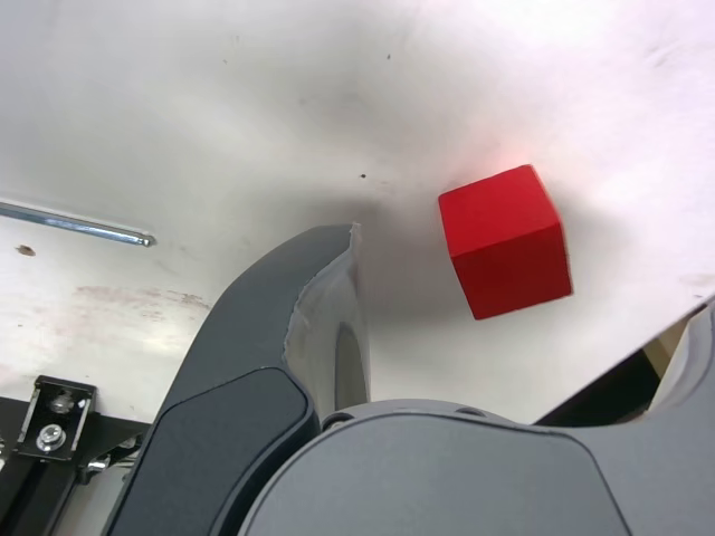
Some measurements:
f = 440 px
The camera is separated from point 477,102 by 157mm.
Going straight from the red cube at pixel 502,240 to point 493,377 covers 150mm.
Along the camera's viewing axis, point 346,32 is 142mm out.
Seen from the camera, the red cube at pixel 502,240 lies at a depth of 151mm.
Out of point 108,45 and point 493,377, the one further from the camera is point 493,377.
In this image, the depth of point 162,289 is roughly 225mm.
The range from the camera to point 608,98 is 155mm.
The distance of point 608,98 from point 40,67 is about 201mm.
